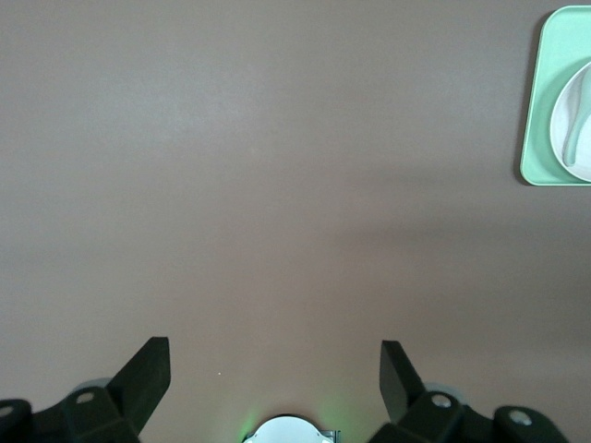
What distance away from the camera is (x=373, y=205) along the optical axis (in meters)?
0.61

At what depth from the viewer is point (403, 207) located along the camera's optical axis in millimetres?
610

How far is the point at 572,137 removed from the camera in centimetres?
56.6

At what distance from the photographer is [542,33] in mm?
538

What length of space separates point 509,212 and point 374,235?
234 mm

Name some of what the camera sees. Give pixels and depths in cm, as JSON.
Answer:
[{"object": "plate", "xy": [565, 130], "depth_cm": 56.7}]

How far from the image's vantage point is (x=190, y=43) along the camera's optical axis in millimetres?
552

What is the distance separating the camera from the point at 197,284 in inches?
25.49

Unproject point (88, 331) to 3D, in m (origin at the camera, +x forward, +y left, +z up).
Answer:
(0.673, 0.398, -0.202)

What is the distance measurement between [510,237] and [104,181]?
27.77 inches

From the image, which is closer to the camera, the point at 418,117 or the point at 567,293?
the point at 418,117

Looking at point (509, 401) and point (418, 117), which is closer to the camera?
point (418, 117)

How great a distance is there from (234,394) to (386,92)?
0.62m

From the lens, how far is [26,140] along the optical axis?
0.59 m

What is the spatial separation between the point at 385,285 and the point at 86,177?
1.812ft

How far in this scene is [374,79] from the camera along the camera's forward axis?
562 mm

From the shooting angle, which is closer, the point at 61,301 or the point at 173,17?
the point at 173,17

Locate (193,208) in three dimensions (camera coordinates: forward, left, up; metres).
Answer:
(0.614, 0.180, 0.030)
